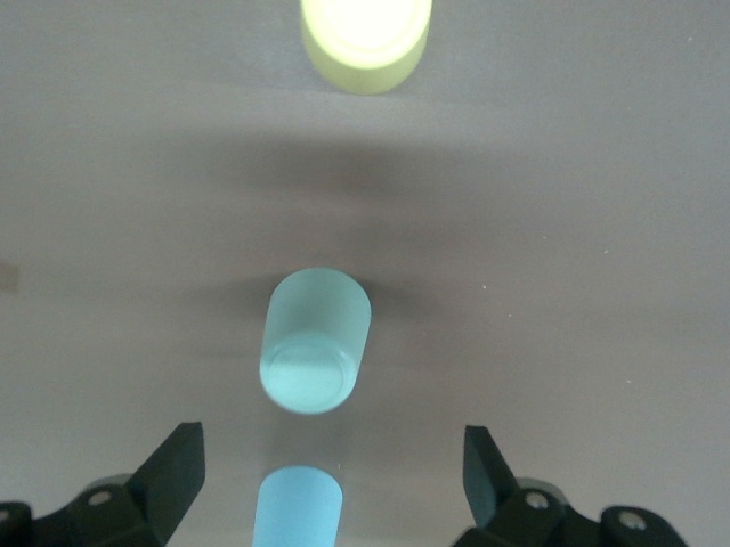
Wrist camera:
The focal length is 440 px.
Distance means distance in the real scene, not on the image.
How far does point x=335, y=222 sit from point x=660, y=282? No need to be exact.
Approximately 246 millimeters
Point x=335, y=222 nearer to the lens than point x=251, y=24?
No
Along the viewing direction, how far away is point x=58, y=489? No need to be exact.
Approximately 384 millimeters
